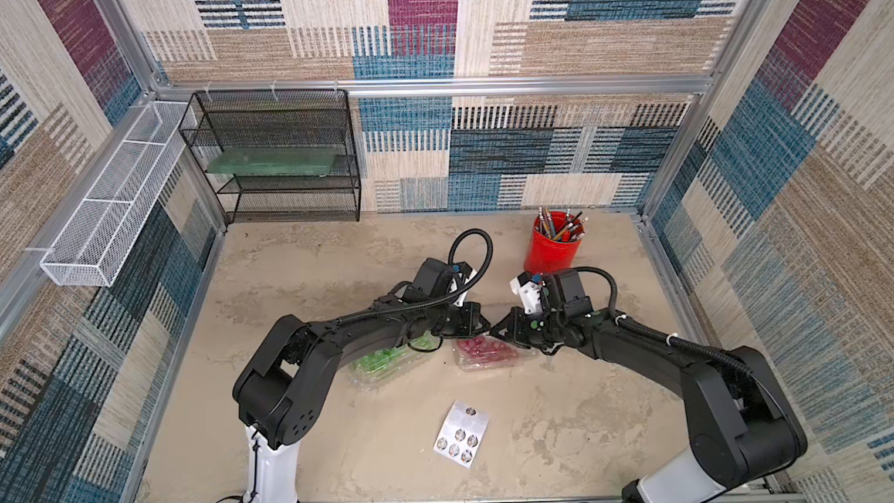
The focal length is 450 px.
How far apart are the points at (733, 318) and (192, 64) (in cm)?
125.9
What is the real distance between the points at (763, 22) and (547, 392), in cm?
82.5
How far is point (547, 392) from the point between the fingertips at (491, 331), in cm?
16.7
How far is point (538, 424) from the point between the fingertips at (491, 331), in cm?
20.0
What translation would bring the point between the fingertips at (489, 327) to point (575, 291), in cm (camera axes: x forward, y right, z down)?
-16.1, 11.8, -8.6
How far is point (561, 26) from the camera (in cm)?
88.1
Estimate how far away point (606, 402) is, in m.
0.90
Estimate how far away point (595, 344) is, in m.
0.67
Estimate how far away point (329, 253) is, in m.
1.16
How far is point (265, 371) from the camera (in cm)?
52.6
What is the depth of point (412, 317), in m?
0.70
